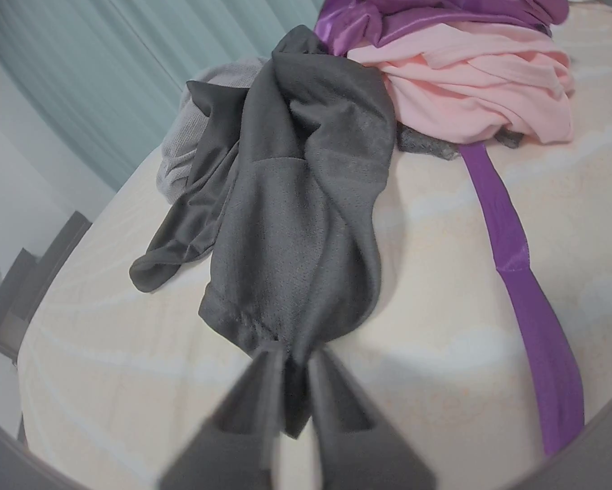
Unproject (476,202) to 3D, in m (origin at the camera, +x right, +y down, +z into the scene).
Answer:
(0.089, -0.020, 0.105)

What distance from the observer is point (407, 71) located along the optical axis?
0.425ft

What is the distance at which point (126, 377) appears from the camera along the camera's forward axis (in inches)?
5.94

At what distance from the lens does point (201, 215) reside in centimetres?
22.8

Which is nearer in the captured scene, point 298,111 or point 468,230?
point 468,230

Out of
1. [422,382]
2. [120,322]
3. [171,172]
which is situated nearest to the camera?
[422,382]

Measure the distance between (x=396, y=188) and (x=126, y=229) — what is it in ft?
1.665

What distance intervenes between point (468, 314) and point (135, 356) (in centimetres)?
23.3

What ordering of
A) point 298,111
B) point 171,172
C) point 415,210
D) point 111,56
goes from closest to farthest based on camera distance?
point 415,210 < point 298,111 < point 171,172 < point 111,56

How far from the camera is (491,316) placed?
0.076 m

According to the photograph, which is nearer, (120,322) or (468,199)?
(468,199)

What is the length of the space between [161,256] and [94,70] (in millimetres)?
2087

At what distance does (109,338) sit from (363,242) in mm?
276

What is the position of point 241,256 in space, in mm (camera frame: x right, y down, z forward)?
(-32, 6, 115)

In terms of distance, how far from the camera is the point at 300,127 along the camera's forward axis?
0.561 ft

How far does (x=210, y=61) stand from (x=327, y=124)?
4.946 ft

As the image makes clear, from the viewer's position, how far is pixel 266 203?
0.133 meters

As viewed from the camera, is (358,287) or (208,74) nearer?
(358,287)

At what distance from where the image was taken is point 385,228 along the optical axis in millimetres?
126

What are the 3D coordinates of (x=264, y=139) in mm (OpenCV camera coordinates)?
(-30, -76, 157)

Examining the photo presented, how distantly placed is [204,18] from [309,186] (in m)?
1.525

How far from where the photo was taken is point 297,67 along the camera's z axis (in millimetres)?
160

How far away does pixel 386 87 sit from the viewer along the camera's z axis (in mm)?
148
